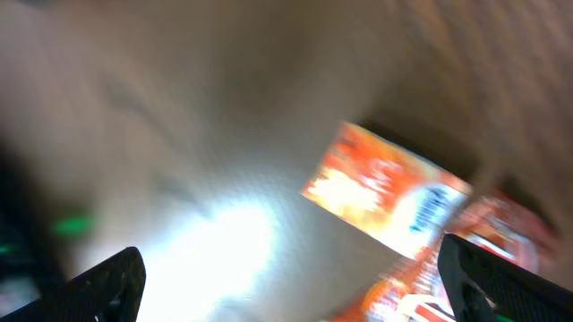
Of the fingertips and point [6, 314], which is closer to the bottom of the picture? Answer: point [6, 314]
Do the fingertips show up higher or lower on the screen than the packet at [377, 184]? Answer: lower
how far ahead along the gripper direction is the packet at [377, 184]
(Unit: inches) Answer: 2.6 in
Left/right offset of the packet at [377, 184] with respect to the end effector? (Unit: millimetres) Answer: right: 51 mm
